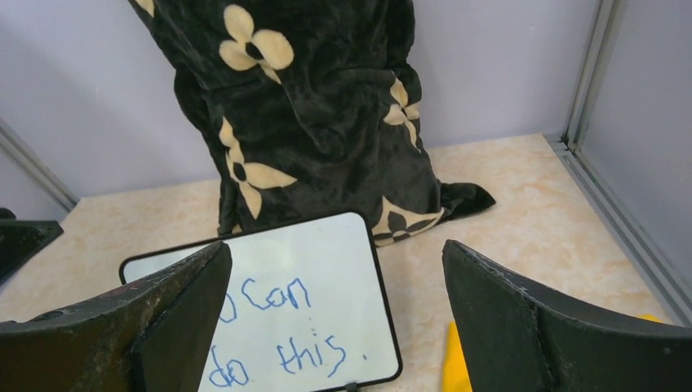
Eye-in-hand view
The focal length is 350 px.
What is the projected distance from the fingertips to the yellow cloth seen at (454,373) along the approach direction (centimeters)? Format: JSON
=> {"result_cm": 2.6}
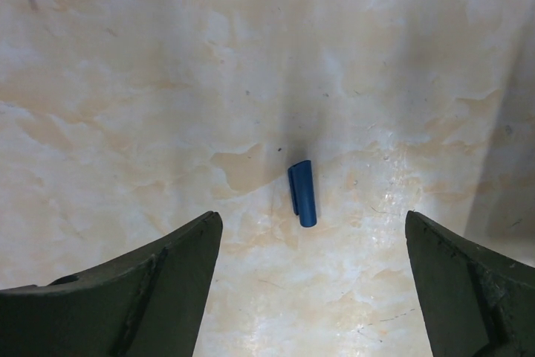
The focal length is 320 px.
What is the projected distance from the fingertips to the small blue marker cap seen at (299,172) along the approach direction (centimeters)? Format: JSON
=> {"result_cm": 4.5}
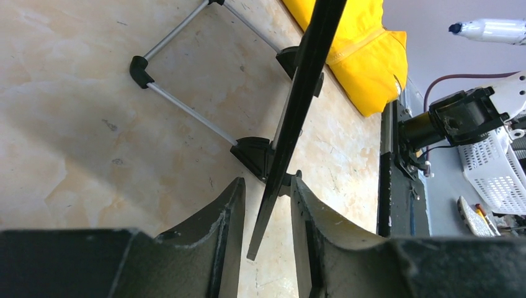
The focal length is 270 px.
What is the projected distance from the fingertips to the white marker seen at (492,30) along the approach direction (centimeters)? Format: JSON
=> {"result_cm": 1.7}
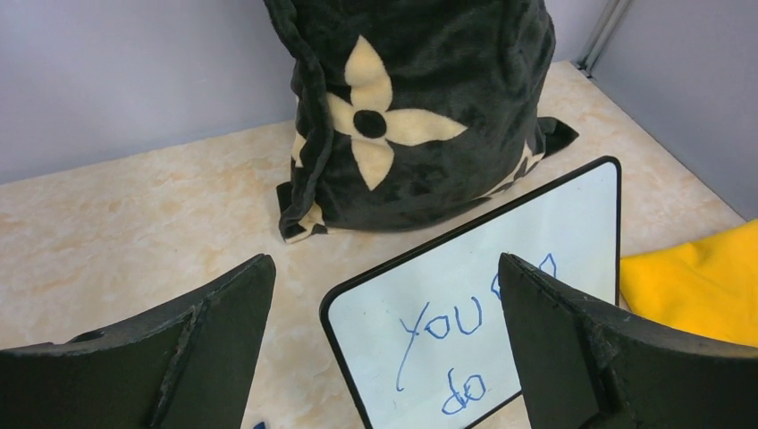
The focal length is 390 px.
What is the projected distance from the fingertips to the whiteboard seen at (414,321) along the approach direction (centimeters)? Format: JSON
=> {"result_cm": 4.8}
